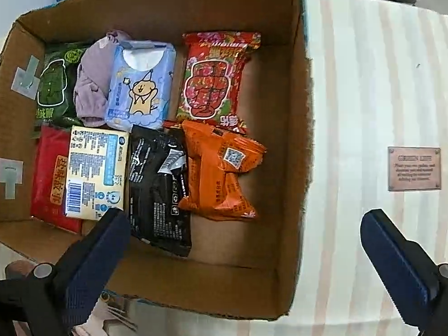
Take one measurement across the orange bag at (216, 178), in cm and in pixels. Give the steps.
Physical span ≈ 9.0 cm
Edges: (211, 219), (224, 129)
Apparent span = sqrt((224 - 211)^2 + (219 - 129)^2) = 91 px
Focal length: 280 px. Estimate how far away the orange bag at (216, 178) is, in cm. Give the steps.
Depth = focal length * physical span / apparent span = 280 * 9.0 / 91 = 27.7 cm
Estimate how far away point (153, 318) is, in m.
0.276
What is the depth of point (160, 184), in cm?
26.5
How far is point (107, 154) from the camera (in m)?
0.260
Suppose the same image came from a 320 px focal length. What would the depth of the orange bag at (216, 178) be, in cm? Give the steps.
Depth = focal length * physical span / apparent span = 320 * 9.0 / 91 = 31.6 cm
